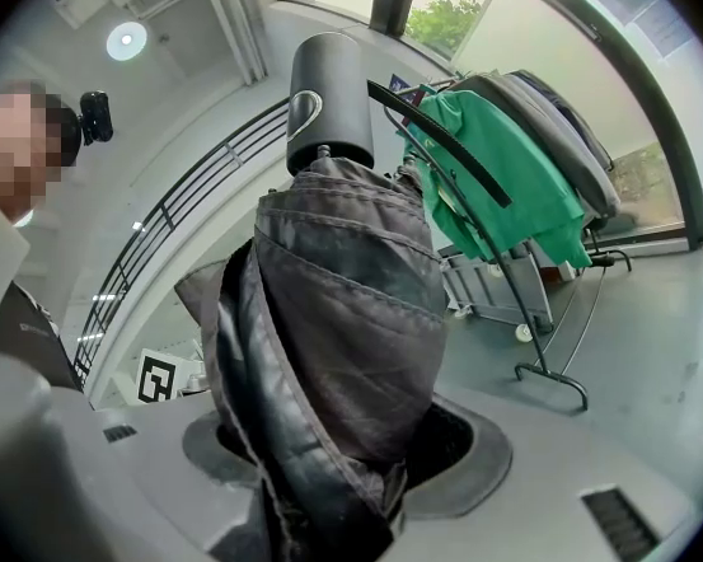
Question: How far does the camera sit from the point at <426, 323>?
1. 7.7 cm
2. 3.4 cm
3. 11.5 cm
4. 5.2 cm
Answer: 1

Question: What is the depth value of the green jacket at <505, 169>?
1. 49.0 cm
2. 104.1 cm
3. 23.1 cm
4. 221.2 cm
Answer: 1

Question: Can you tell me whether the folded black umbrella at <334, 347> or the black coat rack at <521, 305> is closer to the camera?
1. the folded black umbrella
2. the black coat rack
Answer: 1

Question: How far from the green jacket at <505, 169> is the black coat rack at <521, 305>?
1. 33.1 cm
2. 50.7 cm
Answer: 2

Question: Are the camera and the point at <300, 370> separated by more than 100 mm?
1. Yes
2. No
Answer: 2

